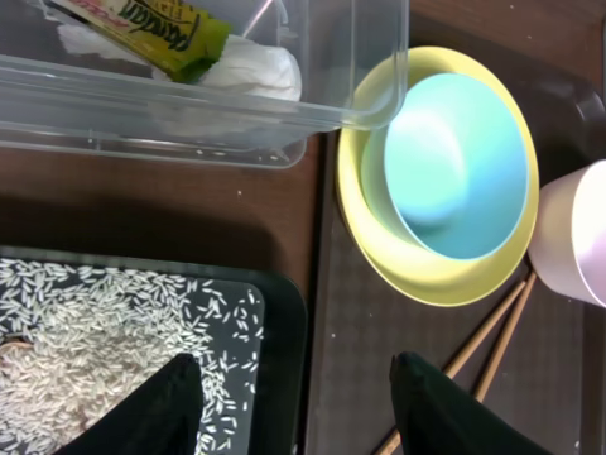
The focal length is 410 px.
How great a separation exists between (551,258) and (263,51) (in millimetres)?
263

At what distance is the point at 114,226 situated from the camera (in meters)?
0.22

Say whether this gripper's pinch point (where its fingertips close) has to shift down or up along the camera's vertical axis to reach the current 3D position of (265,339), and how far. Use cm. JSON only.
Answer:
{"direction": "down", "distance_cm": 3.5}

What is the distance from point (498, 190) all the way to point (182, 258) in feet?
0.74

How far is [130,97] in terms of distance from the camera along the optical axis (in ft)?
0.47

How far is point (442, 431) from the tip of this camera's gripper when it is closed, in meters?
0.04

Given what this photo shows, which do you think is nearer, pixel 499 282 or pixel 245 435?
pixel 245 435

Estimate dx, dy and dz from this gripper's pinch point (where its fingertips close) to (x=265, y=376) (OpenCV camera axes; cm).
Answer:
(-2.0, 5.8, 15.7)

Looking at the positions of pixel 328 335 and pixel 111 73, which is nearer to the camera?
pixel 111 73

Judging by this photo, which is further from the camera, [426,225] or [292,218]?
[426,225]

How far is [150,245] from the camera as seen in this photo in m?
0.23

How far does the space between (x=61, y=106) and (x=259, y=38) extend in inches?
5.06

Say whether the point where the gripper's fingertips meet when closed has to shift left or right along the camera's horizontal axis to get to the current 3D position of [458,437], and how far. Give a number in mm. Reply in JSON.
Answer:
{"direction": "right", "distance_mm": 27}

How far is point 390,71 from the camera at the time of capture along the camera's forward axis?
17.6cm

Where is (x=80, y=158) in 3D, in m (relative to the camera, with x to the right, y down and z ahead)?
(-0.118, -0.036, 0.213)

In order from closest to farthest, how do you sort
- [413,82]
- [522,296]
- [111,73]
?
[111,73], [413,82], [522,296]

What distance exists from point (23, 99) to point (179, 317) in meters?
0.13

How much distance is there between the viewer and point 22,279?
19.9cm

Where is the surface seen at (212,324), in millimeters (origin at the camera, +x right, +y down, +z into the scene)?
(-53, 57, 239)

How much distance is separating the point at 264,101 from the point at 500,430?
0.415ft

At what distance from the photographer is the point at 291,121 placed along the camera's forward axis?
6.54 inches

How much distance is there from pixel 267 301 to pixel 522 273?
231 millimetres

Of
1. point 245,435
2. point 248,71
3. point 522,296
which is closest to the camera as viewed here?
point 248,71

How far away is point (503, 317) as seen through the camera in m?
0.34

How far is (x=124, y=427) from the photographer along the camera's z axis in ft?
0.22

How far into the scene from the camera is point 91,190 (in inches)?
8.45

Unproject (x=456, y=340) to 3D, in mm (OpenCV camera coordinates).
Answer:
(118, 87, 318)
